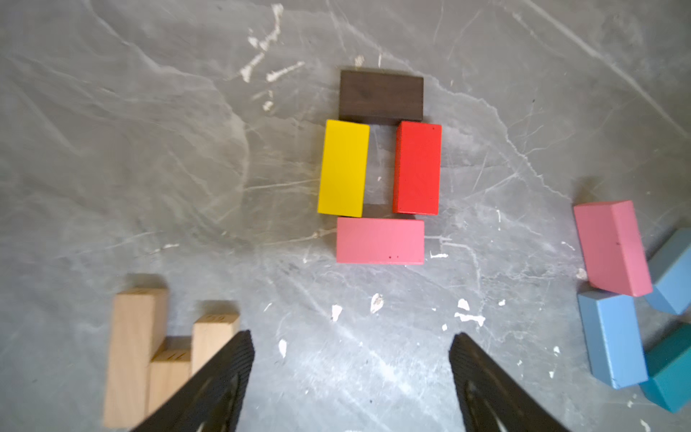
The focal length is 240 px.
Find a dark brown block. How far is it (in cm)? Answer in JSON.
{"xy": [380, 98], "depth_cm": 16.9}
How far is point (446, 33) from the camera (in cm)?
19.0
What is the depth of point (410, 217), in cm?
18.1
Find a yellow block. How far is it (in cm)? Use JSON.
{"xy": [346, 140], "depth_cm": 16.5}
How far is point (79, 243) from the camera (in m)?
0.162
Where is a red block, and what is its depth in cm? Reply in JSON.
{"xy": [418, 137], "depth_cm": 17.0}
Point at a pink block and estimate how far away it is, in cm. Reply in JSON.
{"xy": [605, 221], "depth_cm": 17.0}
